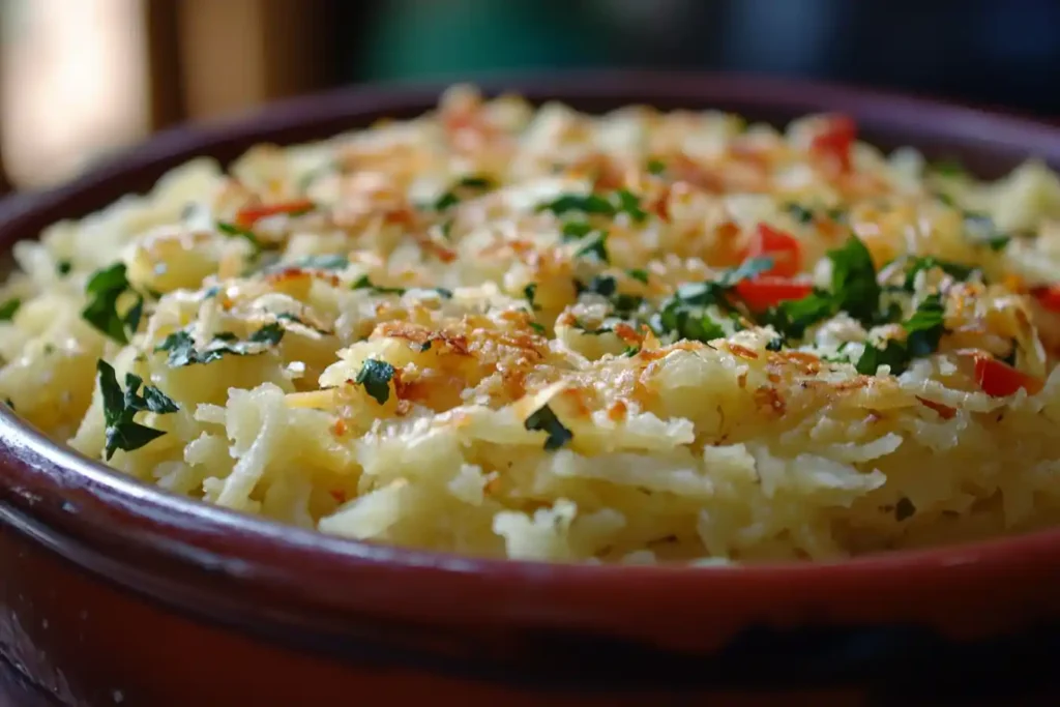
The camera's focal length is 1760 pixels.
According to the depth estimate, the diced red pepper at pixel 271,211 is 0.350 m from the camera.
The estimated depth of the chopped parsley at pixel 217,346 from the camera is 0.284 m.
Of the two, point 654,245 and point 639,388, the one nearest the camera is point 639,388.
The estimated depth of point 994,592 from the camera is 0.228 m.
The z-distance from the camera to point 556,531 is 0.249 m.
